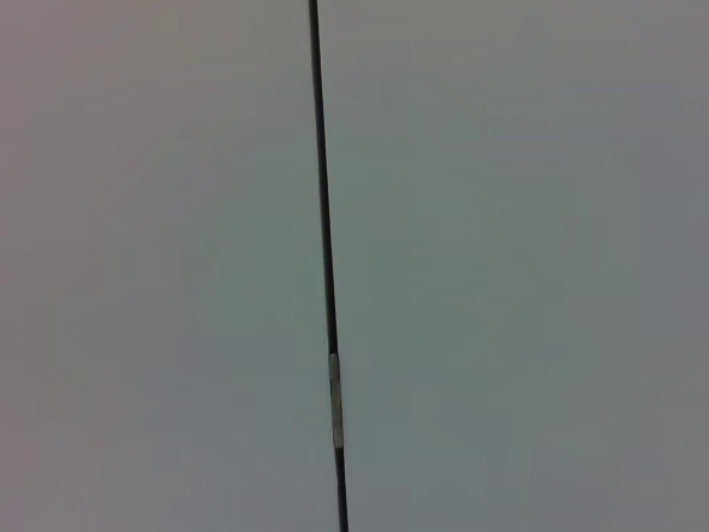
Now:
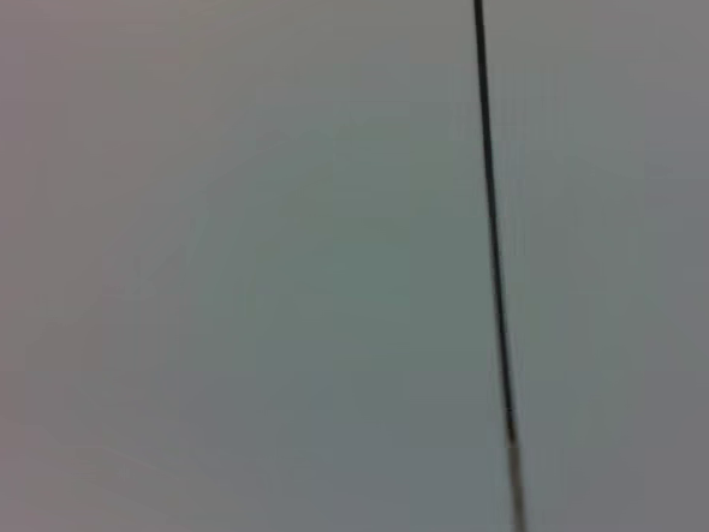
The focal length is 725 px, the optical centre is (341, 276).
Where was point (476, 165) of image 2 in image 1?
[298, 65]
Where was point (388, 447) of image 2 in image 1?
[206, 361]
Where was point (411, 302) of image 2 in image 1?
[230, 209]
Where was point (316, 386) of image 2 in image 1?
[130, 299]
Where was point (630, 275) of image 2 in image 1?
[447, 184]
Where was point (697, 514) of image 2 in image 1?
[503, 417]
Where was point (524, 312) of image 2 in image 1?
[344, 221]
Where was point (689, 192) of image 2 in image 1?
[506, 101]
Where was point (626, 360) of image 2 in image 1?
[441, 269]
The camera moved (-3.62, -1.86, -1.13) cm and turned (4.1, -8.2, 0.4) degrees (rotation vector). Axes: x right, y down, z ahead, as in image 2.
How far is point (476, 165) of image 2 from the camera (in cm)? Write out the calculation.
In image 1: (298, 65)
Lens distortion: small
With the camera's turn undone = (298, 65) rotated by (-4.1, 8.2, -0.4) degrees = (401, 120)
Disparity in x = 401 - 476 = -75 px
Pixels from centre = 401 - 341 = 60 px
Depth = (focal length × move right - pixels from centre × move ahead) / disparity = (725 × (-3.62) - 60 × (-1.13)) / (-75) = (-2624.5 - (-67.8)) / (-75) = -2556.7 / (-75) = 34.1 cm
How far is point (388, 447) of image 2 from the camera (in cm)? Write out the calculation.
In image 1: (206, 361)
Lens distortion: small
With the camera's turn undone = (206, 361) rotated by (-4.1, 8.2, -0.4) degrees = (311, 413)
Disparity in x = 311 - 388 = -77 px
Pixels from centre = 311 - 341 = -30 px
Depth = (focal length × move right - pixels from centre × move ahead) / disparity = (725 × (-3.62) - (-30) × (-1.13)) / (-77) = (-2624.5 - 33.9) / (-77) = -2658.4 / (-77) = 34.5 cm
